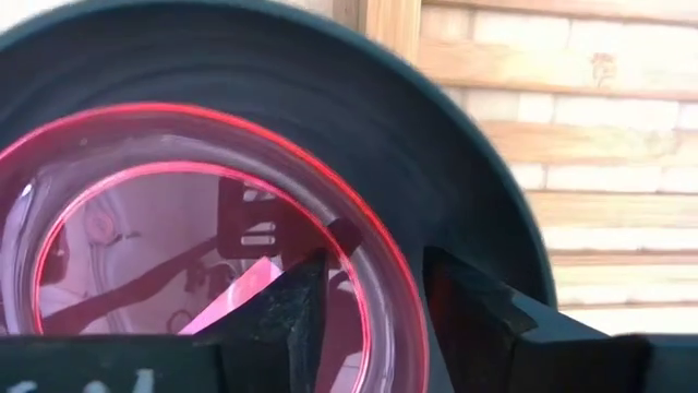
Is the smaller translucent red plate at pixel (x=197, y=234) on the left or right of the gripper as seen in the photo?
Left.
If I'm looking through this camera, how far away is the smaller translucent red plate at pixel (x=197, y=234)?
4.2 inches or so.
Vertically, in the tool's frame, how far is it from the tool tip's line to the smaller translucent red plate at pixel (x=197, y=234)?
That's 0.3 inches up, gripper frame.
